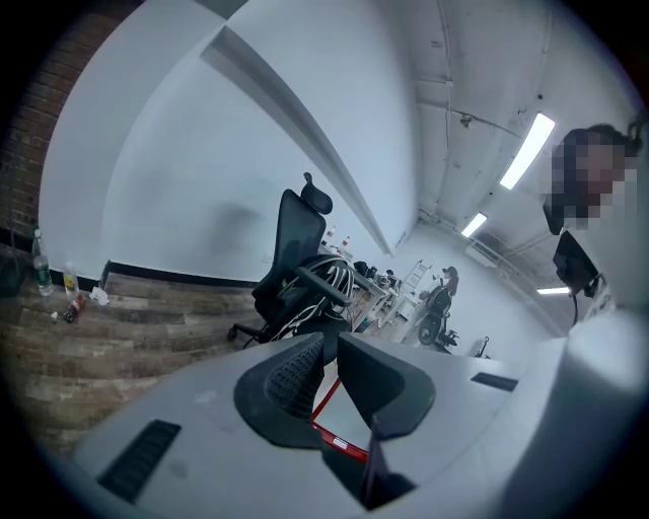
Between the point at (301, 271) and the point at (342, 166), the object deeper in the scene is the point at (342, 166).
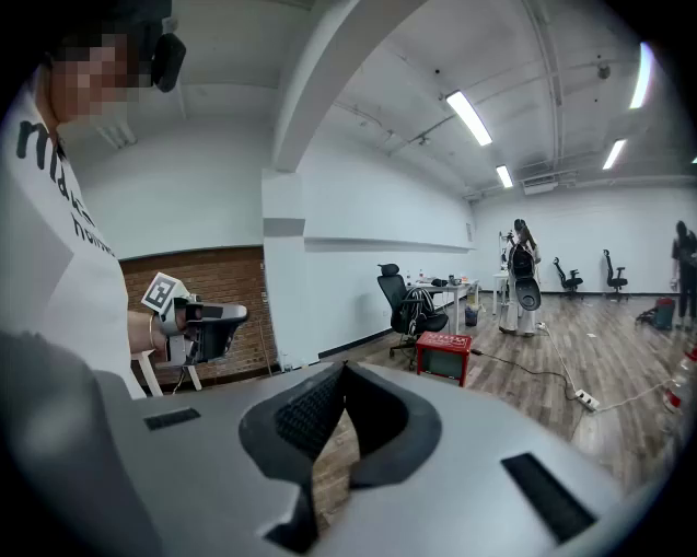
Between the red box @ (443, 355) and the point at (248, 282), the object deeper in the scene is the point at (248, 282).
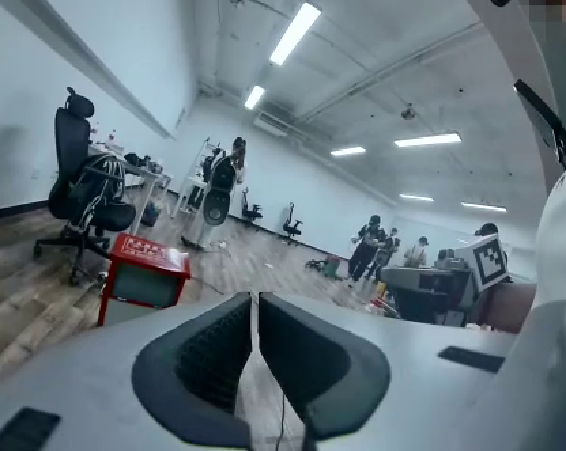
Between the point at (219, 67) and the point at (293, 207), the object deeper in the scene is the point at (293, 207).
